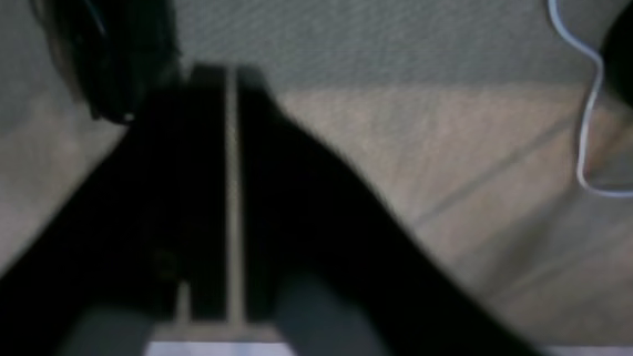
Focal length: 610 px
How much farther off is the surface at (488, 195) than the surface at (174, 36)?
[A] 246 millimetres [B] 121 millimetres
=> A
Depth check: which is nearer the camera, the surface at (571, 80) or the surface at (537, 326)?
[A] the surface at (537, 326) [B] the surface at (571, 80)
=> B
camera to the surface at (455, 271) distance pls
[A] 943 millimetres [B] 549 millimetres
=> A
